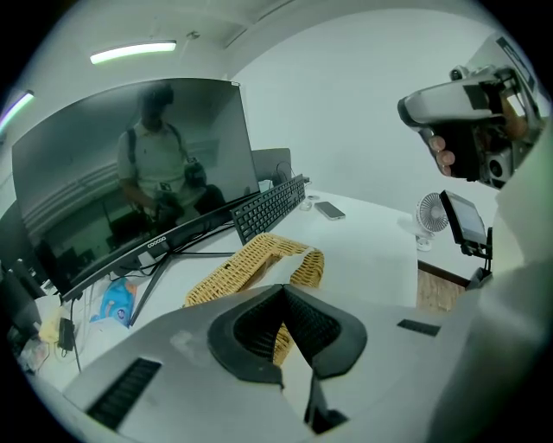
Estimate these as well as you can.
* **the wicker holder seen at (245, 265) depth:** 185mm.
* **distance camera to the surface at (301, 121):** 649mm.
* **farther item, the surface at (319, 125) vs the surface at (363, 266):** The surface at (319, 125).
